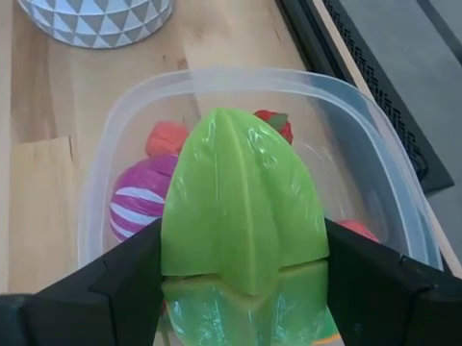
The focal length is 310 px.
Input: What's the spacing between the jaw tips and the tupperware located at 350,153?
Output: 5.0 in
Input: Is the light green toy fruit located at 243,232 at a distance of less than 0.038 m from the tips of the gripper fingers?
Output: Yep
